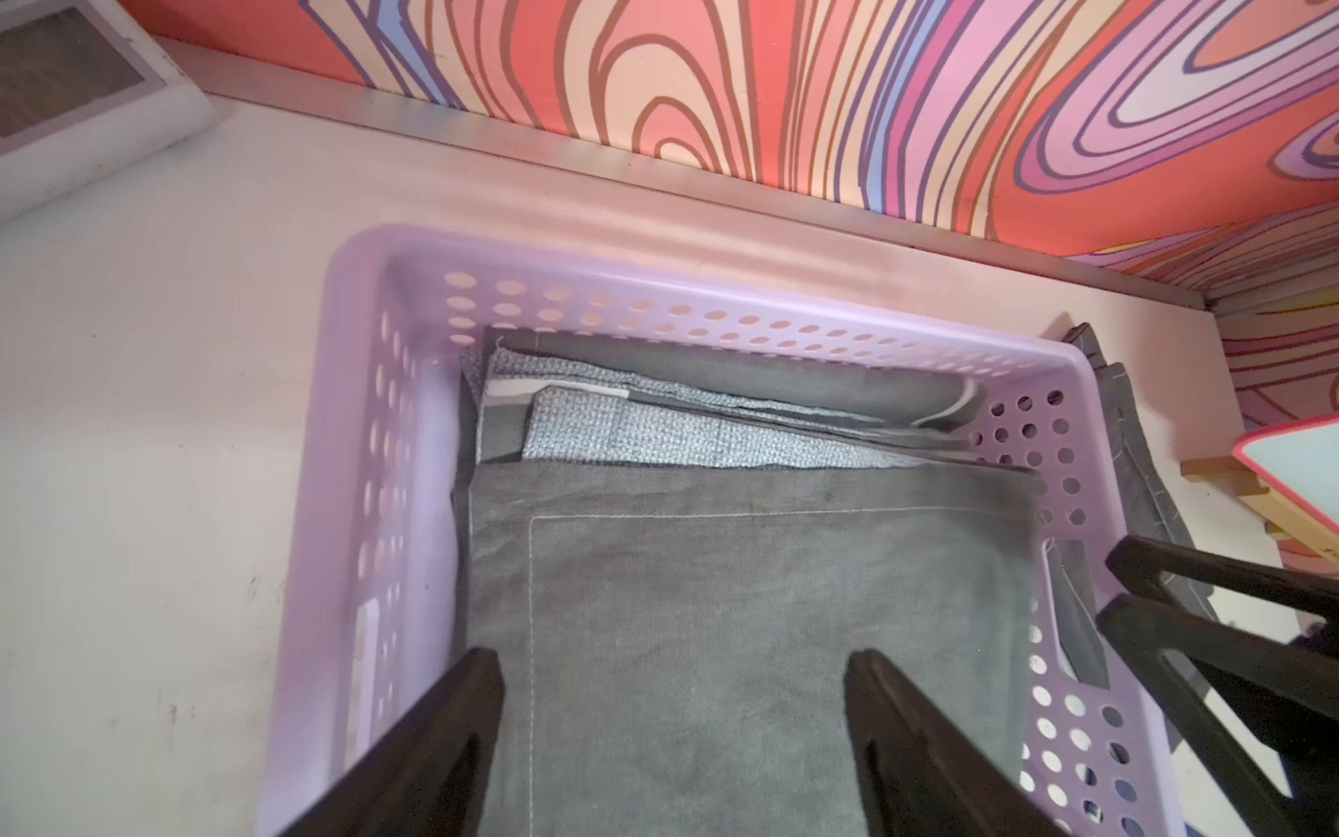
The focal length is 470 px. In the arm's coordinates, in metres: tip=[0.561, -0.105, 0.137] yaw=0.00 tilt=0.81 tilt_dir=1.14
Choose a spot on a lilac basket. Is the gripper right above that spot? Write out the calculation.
Lilac basket: at (415, 286)
Where the gripper would land: (579, 618)
Offset right in the picture ≈ -0.061 m
Offset up in the picture ≈ 0.097 m
Picture right, in the arm's axes = (cos(yaw), sin(yaw)) = (cos(0.00), sin(0.00)) = (1.000, 0.000)
Picture up, in the arm's axes = (-sin(yaw), cos(yaw)) = (0.000, 1.000)
Move = offset right × picture right + offset up × picture up = -0.061 × (1.000, 0.000) + 0.097 × (0.000, 1.000) = (-0.061, 0.097) m
Target = tip + move = (0.561, -0.105) + (-0.061, 0.097) = (0.500, -0.008) m
Length of the move = √((-0.061)² + 0.097²) = 0.115 m
Lined up (within 0.02 m)? 0.115 ≥ 0.02, so no
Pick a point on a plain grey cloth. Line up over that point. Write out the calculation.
Plain grey cloth: at (681, 597)
Where the gripper would land: (579, 618)
Offset right in the picture ≈ 0.040 m
Offset up in the picture ≈ 0.005 m
Picture right, in the arm's axes = (cos(yaw), sin(yaw)) = (cos(0.00), sin(0.00)) = (1.000, 0.000)
Picture up, in the arm's axes = (-sin(yaw), cos(yaw)) = (0.000, 1.000)
Move = offset right × picture right + offset up × picture up = 0.040 × (1.000, 0.000) + 0.005 × (0.000, 1.000) = (0.040, 0.005) m
Target = tip + move = (0.561, -0.105) + (0.040, 0.005) = (0.601, -0.100) m
Length of the move = √(0.040² + 0.005²) = 0.040 m
Lined up before the move (within 0.02 m)? 0.040 ≥ 0.02, so no
